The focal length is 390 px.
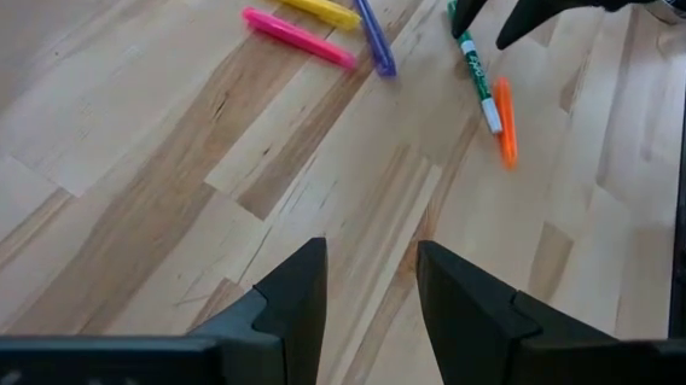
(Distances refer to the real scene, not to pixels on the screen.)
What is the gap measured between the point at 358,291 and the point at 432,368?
66 mm

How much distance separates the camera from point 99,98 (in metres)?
0.23

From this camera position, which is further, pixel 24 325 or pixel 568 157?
pixel 568 157

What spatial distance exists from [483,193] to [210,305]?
0.21m

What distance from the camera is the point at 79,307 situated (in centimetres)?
19.3

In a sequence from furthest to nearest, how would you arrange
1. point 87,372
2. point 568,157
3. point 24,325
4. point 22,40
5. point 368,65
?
point 568,157 > point 368,65 > point 22,40 > point 24,325 > point 87,372

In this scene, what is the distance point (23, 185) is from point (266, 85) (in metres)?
0.15

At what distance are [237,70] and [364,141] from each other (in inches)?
4.00

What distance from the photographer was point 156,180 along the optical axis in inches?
8.95

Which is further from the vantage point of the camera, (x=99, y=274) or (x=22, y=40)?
(x=22, y=40)

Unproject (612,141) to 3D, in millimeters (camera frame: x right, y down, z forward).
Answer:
(265, -50, 380)

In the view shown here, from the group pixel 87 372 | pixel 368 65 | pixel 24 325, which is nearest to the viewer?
pixel 87 372

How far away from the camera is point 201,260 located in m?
0.22

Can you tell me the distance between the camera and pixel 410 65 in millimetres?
326

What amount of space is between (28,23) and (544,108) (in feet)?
1.32

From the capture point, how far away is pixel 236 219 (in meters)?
0.23

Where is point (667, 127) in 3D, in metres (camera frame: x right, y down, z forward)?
(0.354, -0.071, 0.422)

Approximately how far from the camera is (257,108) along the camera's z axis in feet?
0.87

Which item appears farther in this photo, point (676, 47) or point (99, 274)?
point (676, 47)

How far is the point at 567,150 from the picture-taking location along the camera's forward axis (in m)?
0.35

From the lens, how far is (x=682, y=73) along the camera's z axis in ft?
1.56

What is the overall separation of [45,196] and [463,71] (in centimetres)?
31.8

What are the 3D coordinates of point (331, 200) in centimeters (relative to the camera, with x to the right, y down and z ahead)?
(-0.8, 0.6, 25.9)
